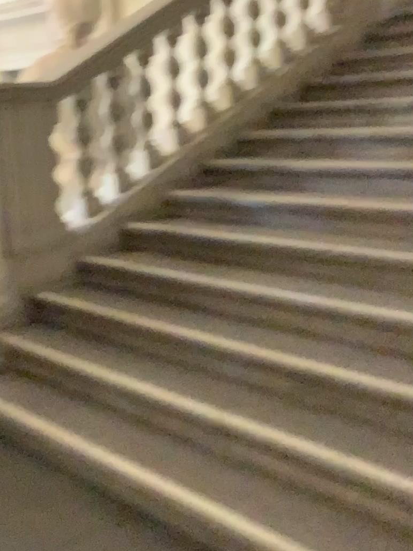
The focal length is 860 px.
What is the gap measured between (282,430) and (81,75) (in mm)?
2688

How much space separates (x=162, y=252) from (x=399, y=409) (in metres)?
1.98

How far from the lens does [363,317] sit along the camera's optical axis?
3393mm

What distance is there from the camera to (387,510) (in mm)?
2537

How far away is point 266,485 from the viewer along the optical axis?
2.86 metres

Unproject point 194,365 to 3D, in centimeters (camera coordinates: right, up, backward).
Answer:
(-5, -37, -357)

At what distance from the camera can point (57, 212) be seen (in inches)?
189

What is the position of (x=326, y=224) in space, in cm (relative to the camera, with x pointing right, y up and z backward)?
(56, 24, -407)

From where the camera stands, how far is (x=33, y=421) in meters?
3.52

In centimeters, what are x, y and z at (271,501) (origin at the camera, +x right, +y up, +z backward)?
(20, -72, -275)

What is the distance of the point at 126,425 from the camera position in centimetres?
345

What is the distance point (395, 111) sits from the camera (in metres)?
4.92

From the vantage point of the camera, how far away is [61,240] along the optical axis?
4.77m

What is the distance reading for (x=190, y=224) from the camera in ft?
15.5
